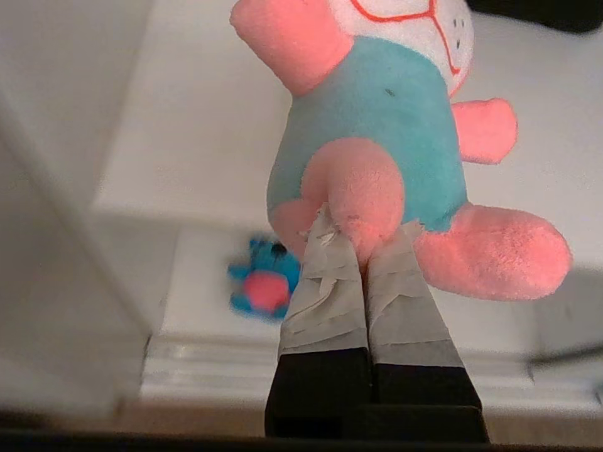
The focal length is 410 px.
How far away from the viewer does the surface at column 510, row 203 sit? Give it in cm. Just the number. 39.0
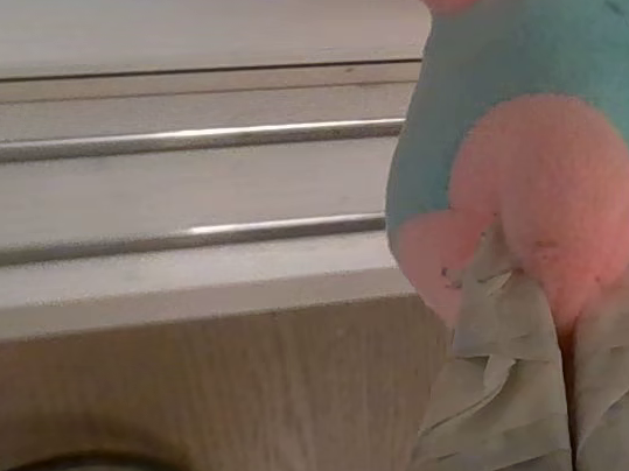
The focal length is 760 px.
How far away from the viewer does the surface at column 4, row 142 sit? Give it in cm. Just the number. 33.1
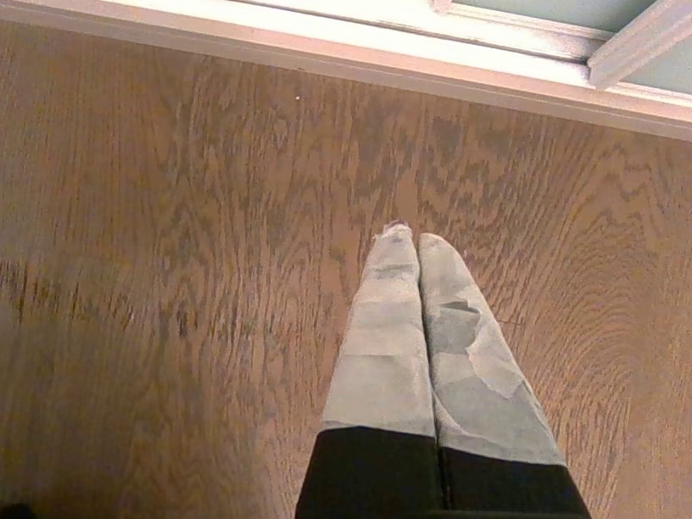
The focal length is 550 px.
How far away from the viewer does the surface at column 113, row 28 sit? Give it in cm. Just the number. 53.2
